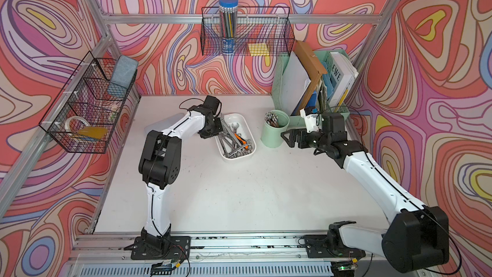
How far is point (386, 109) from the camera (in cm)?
90.5
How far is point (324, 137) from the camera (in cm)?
68.9
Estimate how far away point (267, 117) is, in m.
0.902
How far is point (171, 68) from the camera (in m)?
1.127
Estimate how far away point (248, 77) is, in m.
1.190
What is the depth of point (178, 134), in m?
0.584
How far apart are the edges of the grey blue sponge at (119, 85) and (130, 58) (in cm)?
11.3
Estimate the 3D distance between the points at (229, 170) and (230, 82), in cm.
50.5
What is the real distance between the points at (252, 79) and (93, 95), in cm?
76.2
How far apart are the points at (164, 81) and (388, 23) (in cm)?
109.6
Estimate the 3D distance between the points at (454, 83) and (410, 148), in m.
0.266
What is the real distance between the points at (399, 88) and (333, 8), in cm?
42.1
